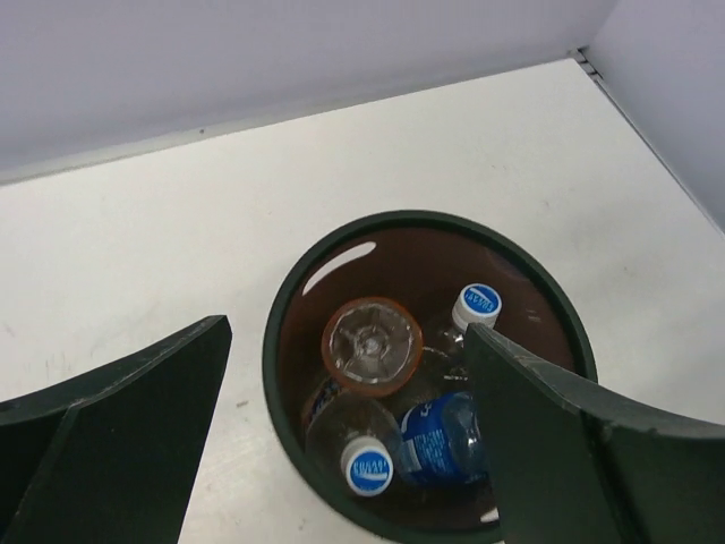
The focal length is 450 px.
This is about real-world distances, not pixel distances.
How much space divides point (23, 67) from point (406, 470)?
0.543 metres

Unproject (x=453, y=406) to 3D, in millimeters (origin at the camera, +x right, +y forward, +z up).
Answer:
(67, 317, -92)

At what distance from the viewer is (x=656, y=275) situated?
60.3 centimetres

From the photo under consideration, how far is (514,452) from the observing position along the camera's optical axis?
3.98 inches

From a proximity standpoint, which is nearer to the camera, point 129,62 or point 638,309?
point 129,62

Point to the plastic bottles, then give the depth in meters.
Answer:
(442, 436), 0.311 meters

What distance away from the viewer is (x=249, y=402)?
46.5 cm

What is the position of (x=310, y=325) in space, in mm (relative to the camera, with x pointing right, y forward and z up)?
(-33, 302, -33)

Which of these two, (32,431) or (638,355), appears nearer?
(32,431)

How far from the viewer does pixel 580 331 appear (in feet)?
0.937

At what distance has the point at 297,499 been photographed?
432 mm

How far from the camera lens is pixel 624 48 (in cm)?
75.9

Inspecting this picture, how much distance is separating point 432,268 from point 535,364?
0.237m

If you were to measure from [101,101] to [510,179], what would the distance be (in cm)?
54.2

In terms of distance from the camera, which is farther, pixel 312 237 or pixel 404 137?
pixel 404 137

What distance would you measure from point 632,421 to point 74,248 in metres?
0.581

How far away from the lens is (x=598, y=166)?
678 millimetres

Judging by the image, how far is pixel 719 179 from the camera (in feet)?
2.244
